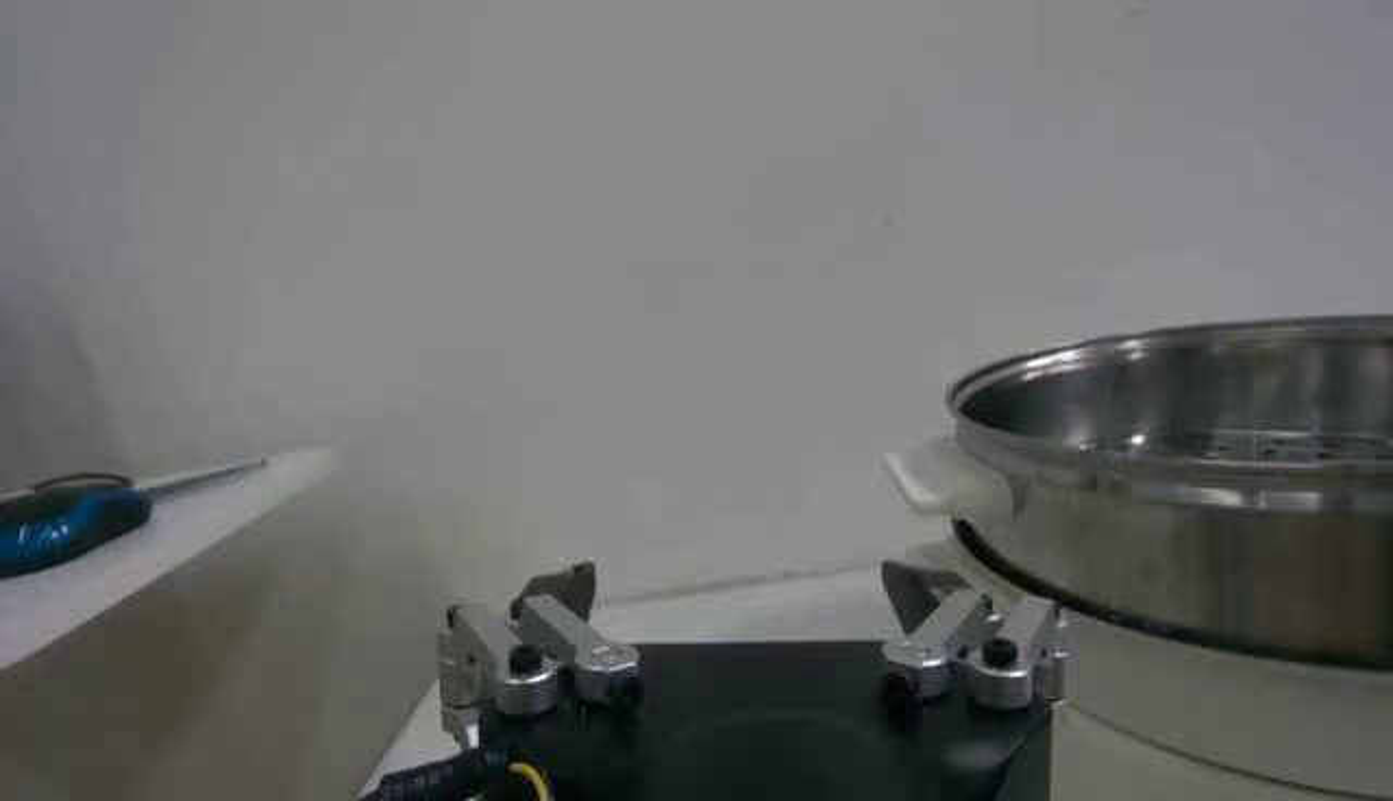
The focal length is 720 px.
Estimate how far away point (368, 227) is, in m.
0.634
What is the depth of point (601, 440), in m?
0.674
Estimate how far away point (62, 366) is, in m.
0.661
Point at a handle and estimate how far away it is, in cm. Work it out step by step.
Pixel: (950, 484)
Edge pixels: (893, 478), (1006, 478)
Size in the image = 1006 - 893 = 113 px
Physical size ~ 5.5 cm
Distance from the camera = focal length * physical size / size in the image = 720 * 5.5 / 113 = 35.0 cm
